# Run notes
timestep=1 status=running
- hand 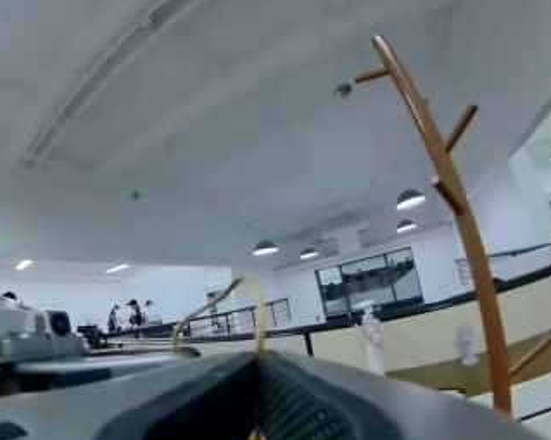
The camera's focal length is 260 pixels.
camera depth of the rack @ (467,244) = 0.38 m
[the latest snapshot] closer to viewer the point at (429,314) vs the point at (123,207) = the point at (429,314)
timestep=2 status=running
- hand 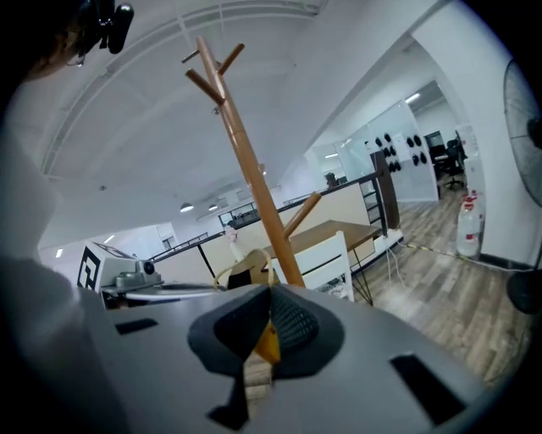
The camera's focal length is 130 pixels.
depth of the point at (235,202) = 6.42 m
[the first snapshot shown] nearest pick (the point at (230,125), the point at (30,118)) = the point at (30,118)
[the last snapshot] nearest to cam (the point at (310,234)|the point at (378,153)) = the point at (310,234)
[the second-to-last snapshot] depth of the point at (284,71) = 2.82 m
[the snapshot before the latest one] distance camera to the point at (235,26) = 2.17 m
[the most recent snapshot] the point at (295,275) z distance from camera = 0.23 m
